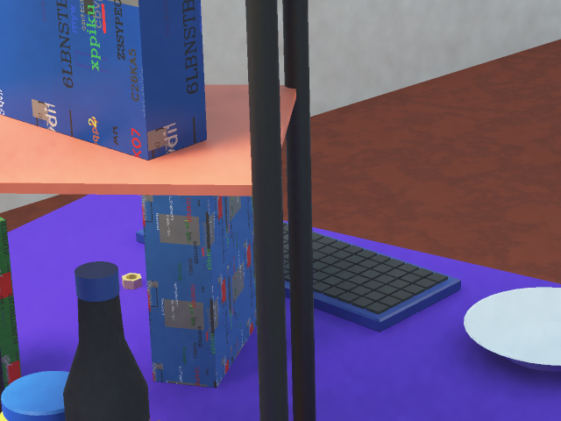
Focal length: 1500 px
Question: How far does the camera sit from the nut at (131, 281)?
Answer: Looks like 1.58 m.

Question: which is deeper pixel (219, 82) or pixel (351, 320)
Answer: Pixel (219, 82) is the farther one.

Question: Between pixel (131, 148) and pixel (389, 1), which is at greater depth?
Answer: Pixel (389, 1) sits farther back.

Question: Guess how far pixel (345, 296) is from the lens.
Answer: I'd estimate 1.51 m.

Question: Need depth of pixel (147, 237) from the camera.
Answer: Roughly 1.33 m from the viewpoint.

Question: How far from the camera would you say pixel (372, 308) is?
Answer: Somewhere near 1.48 m.

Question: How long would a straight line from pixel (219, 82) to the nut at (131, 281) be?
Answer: Straight line: 3.11 m.

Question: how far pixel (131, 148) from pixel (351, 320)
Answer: roughly 0.55 m

